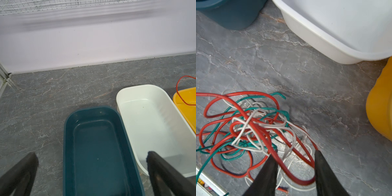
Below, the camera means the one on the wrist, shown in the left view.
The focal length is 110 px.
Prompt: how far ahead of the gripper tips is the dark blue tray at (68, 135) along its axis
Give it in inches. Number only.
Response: 7.1

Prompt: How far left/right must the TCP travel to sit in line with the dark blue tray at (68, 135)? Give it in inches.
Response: left by 2.3

